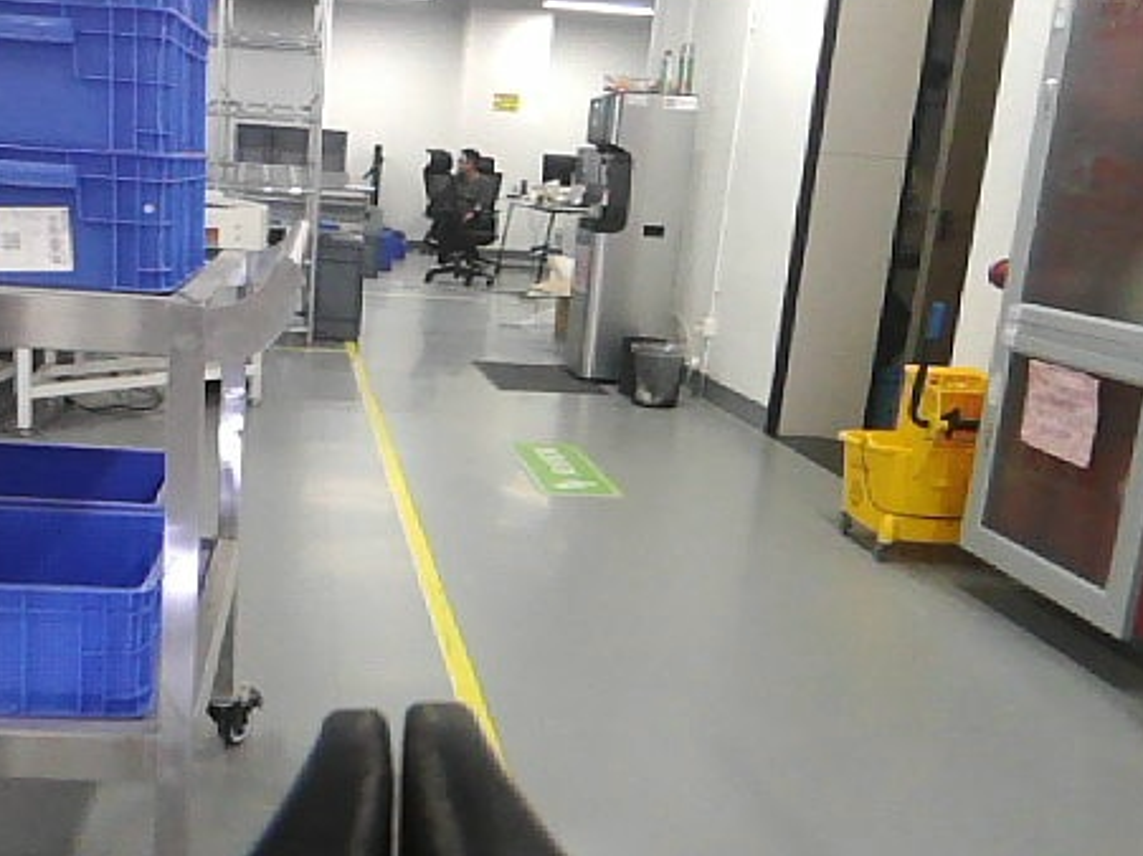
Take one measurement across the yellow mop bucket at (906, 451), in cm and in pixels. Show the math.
Actual span ≈ 52.3 cm
Opposite edges: (892, 546), (920, 366)
Apparent span = √((920 − 892)² + (546 − 366)²) = 182 px
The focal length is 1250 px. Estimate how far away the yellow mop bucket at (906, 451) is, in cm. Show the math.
Depth = focal length × actual span ÷ apparent span = 1250 × 52.3 ÷ 182 = 359.2 cm
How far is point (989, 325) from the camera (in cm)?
377.8
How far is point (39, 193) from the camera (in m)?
1.40
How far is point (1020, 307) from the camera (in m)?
3.14
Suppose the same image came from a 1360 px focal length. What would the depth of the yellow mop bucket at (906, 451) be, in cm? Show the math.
Depth = focal length × actual span ÷ apparent span = 1360 × 52.3 ÷ 182 = 390.8 cm
